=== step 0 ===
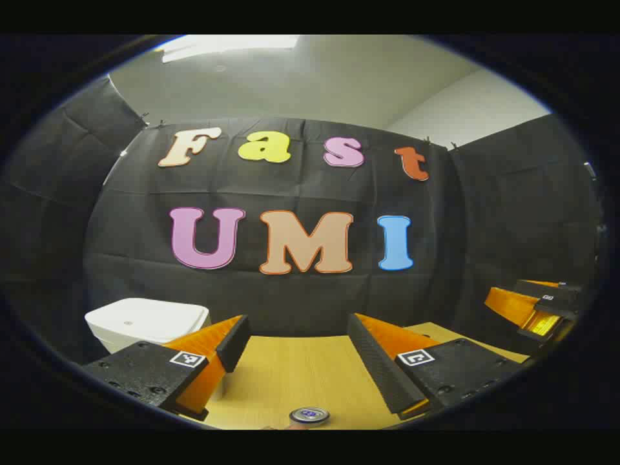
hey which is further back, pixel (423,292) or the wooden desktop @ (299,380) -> Pixel (423,292).
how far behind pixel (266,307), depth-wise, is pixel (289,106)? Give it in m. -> Approximately 1.082 metres.
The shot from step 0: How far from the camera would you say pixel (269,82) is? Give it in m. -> Approximately 1.450 metres.
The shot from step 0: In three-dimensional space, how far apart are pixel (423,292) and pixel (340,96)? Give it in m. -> Approximately 2.035 metres.
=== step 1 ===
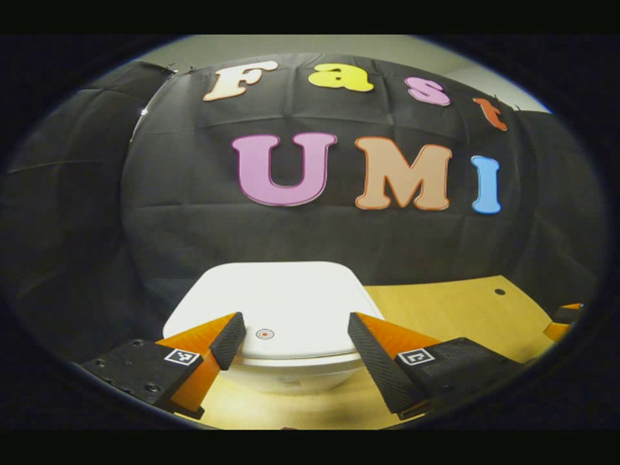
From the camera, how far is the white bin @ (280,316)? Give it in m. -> Approximately 0.184 metres.
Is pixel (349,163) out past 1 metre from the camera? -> No.
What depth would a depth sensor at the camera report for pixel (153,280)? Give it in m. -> Approximately 0.739 metres.
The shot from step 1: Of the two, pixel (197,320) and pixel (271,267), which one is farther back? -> Pixel (271,267).
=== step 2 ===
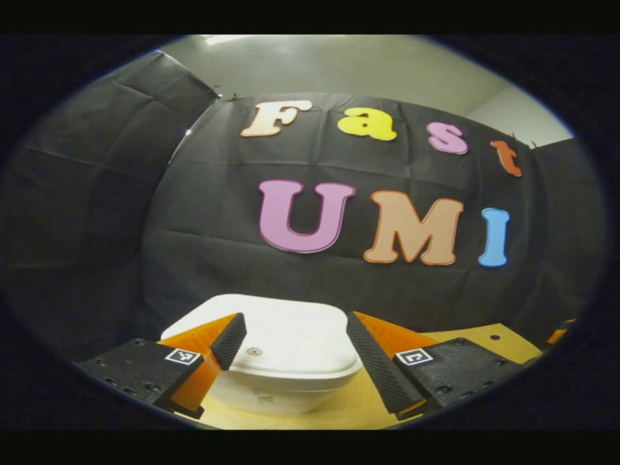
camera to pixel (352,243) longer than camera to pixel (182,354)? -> Yes.
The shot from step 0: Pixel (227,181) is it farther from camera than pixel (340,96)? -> No.
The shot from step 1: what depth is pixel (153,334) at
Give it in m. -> Approximately 0.717 metres.
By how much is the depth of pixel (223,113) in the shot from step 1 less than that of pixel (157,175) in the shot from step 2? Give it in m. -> 0.132 metres.
